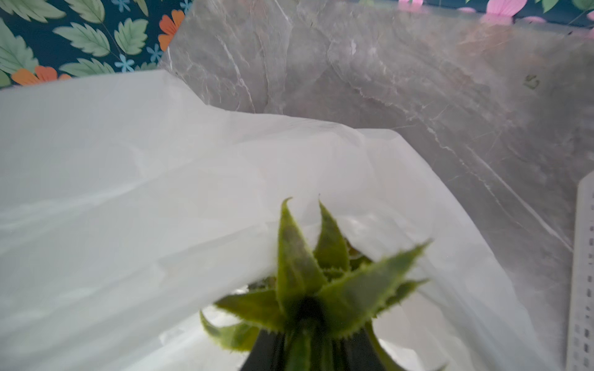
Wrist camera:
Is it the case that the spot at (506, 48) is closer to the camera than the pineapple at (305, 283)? no
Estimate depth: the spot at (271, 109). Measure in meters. about 0.341 meters
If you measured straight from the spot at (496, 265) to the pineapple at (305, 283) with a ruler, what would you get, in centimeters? about 25.9 centimeters
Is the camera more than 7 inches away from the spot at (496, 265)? yes
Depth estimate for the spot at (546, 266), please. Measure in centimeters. about 21.8 centimeters
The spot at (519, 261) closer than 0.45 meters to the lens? yes
